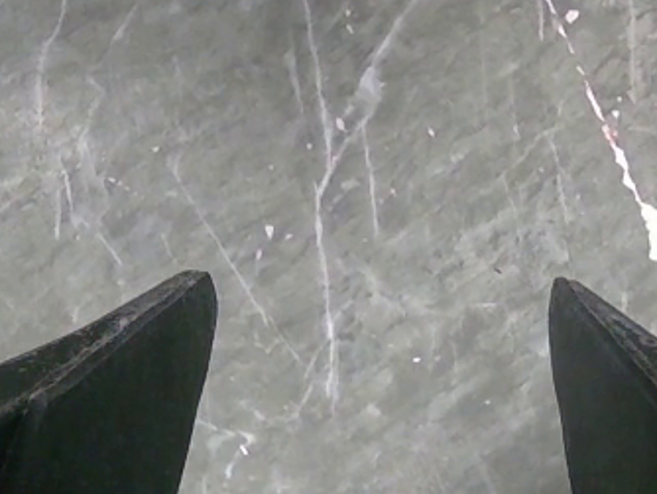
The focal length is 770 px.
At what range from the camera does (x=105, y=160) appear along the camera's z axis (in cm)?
40.6

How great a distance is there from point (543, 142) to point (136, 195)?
0.22 meters

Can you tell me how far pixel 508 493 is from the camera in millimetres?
408

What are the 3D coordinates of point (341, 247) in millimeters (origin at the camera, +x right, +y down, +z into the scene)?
(8, 0, 408)

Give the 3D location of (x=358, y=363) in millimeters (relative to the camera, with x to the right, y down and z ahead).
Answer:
(17, 60, 407)

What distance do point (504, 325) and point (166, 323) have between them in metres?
0.31

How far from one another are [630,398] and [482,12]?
1.183 ft

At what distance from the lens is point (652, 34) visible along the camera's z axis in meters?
0.42

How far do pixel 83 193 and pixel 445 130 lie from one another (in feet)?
0.62

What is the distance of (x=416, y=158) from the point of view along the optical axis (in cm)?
41.0

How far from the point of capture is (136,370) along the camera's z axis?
4.56 inches

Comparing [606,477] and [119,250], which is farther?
[119,250]

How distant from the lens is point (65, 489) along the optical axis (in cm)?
9.6

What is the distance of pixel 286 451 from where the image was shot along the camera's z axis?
405mm

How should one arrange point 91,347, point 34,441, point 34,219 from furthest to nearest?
point 34,219, point 91,347, point 34,441

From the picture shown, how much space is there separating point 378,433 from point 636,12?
0.27m

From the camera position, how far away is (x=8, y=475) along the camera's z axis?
8.4 cm

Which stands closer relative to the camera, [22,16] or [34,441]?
[34,441]

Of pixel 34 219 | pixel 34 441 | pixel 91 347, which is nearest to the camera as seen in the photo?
pixel 34 441

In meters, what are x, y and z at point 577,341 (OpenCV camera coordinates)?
(0.038, 0.014, 0.114)

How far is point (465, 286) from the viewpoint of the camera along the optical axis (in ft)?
1.34

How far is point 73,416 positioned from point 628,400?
6.6 cm

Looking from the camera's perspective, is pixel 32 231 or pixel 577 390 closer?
pixel 577 390
